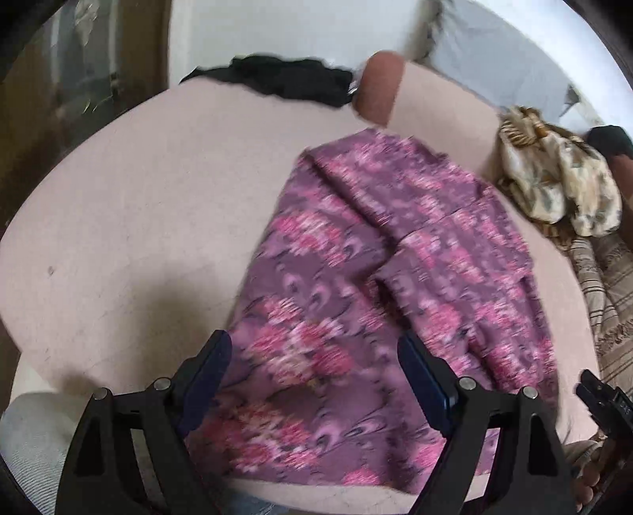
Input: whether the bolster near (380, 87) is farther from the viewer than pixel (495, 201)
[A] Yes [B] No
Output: A
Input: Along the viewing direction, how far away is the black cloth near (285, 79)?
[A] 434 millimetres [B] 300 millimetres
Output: A
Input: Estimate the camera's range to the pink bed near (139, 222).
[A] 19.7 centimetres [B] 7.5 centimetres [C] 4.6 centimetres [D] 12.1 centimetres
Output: A
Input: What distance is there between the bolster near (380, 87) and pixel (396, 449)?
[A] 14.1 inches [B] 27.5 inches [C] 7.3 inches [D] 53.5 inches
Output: B
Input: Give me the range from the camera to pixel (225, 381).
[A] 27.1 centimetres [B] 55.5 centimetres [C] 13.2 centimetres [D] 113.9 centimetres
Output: C
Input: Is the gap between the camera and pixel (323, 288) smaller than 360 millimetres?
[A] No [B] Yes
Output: B
